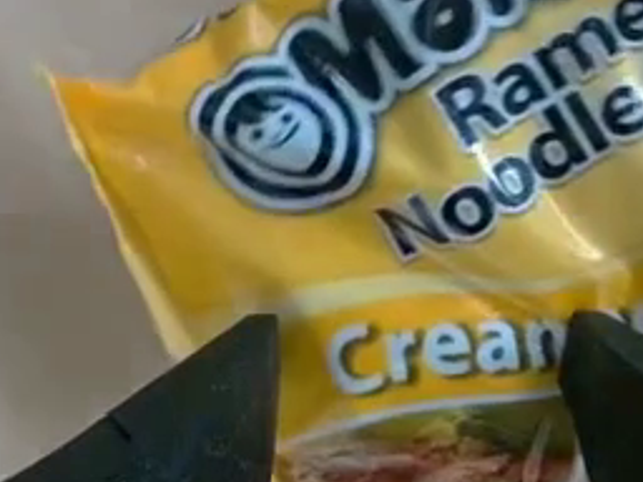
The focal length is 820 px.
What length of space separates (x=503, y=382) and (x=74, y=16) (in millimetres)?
89

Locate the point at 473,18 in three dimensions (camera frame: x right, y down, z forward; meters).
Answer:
(0.019, -0.028, 0.102)

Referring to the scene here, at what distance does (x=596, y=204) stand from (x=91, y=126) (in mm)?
66

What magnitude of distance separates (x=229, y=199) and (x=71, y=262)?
1.93 inches

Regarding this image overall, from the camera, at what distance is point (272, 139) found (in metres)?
0.103

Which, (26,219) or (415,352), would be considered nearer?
(415,352)

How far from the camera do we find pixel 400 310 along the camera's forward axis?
0.105 meters

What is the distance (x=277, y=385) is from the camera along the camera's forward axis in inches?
4.00

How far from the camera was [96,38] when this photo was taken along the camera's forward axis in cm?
13.5

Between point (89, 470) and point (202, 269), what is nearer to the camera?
point (89, 470)

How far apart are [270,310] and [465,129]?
0.112ft

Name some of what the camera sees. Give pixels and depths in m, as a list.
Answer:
- yellow Creamy Chicken packet (624, 249): 0.104 m

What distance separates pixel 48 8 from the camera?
13.5cm

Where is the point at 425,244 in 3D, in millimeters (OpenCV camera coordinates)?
(13, 0, 104)

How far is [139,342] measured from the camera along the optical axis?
144 millimetres

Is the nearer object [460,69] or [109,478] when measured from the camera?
[109,478]

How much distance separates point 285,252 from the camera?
0.344 ft

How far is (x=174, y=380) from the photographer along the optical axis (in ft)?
0.275
